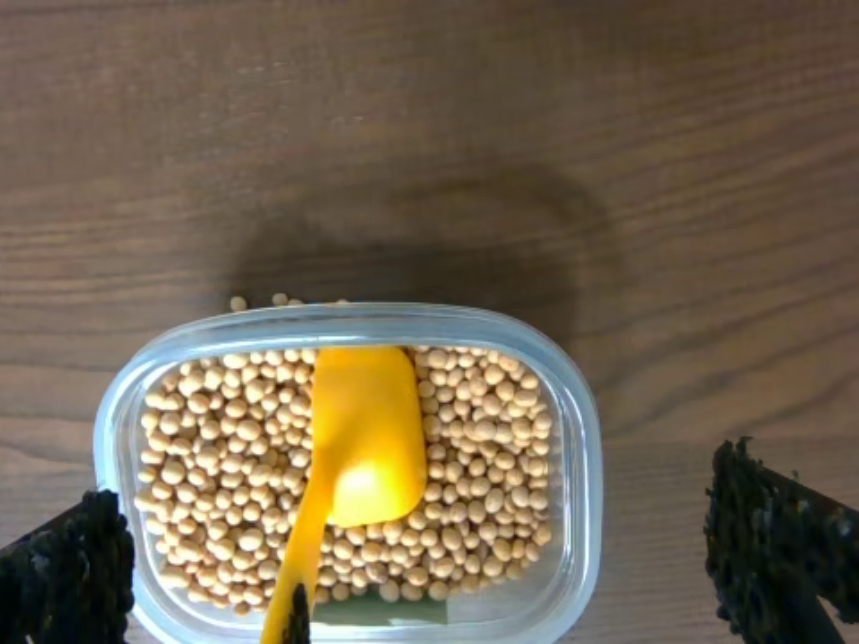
Tell the distance of the fingers tips to the yellow scoop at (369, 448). (in m) A rough figure will do. Reply in plain English.
approx 0.09 m

